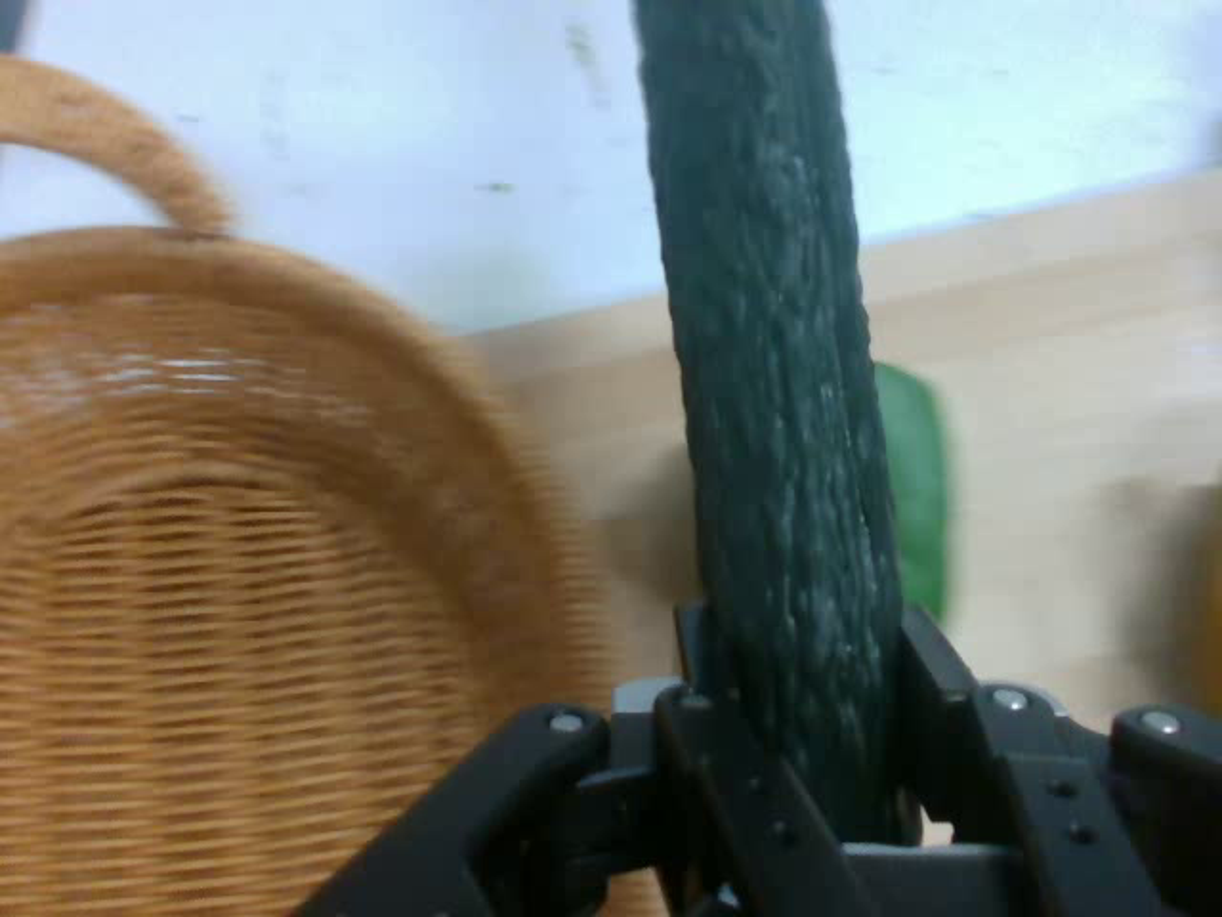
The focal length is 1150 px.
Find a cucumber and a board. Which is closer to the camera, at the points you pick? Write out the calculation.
Cucumber: at (774, 365), depth ~ 15.6 cm
Board: at (1070, 308), depth ~ 35.2 cm
Depths: 15.6 < 35.2
Closer to the camera: cucumber
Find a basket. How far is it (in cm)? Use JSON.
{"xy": [231, 575], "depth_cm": 34.2}
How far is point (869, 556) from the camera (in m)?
0.158
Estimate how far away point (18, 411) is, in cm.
33.7
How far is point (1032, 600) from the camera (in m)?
0.327
